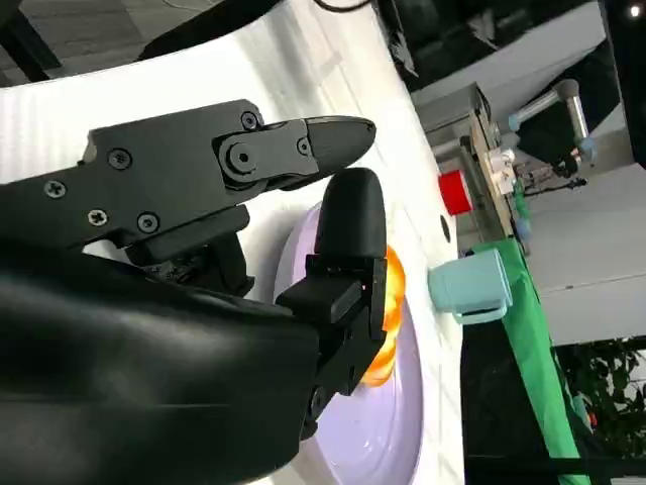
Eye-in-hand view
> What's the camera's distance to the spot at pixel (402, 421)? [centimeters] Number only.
32.1
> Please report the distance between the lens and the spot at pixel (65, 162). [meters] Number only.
0.146
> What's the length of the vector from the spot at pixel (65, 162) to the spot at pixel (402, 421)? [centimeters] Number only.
29.8
